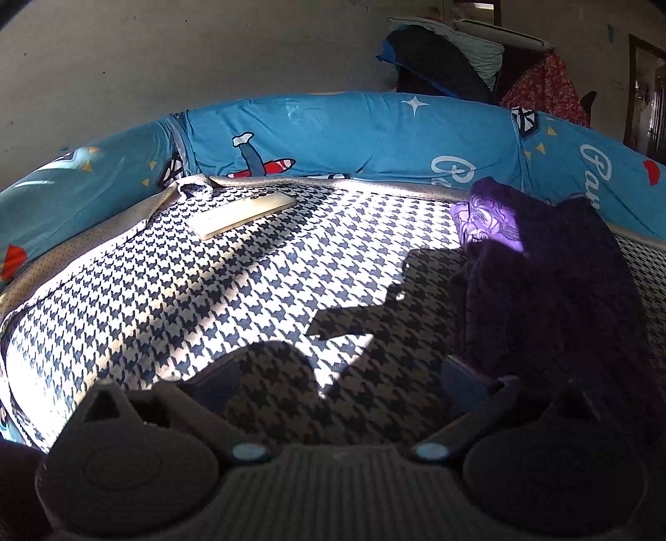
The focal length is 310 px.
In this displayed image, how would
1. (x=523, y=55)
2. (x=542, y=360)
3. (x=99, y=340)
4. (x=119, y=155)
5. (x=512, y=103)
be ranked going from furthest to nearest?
(x=512, y=103) → (x=523, y=55) → (x=119, y=155) → (x=99, y=340) → (x=542, y=360)

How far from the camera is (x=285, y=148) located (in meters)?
0.54

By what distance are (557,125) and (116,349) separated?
0.72 meters

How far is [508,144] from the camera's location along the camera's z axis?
43.5 centimetres

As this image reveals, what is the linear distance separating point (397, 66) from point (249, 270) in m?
1.43

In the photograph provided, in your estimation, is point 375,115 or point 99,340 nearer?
point 99,340

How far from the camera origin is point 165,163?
529 mm

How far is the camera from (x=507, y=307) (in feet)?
0.78

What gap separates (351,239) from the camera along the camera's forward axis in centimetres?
37.9

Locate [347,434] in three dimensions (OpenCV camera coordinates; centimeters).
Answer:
(0.5, 9.6, 18.6)

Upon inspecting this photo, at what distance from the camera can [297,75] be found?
94.7 centimetres

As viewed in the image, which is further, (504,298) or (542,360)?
(504,298)

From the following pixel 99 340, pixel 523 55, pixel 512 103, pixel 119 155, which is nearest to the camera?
pixel 99 340

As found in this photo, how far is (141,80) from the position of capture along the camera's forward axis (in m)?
0.53

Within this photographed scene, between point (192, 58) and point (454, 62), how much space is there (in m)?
1.01

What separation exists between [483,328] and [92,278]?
0.45 meters

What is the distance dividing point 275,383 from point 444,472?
0.18m

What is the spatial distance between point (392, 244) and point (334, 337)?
0.16 metres

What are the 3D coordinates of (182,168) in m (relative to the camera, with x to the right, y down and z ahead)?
(-0.337, -0.254, 0.570)

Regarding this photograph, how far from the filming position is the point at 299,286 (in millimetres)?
313

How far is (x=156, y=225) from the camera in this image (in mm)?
424

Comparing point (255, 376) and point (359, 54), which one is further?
point (359, 54)

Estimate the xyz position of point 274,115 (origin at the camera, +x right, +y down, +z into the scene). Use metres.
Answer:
(-0.124, -0.326, 0.518)
